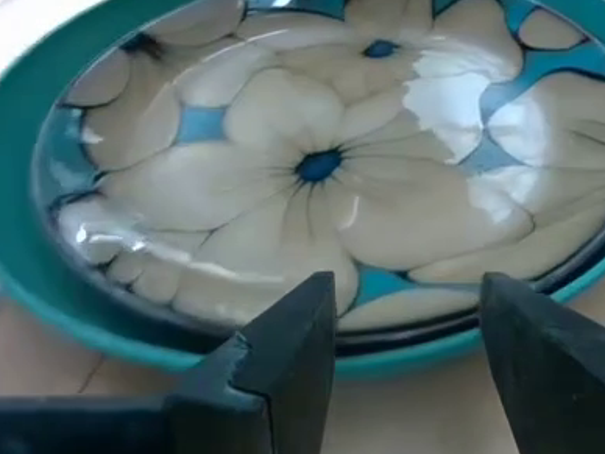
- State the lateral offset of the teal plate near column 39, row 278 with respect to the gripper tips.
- 10 centimetres to the left
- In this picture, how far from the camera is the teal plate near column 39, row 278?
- 13 centimetres
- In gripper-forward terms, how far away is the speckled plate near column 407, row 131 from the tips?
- 10 centimetres
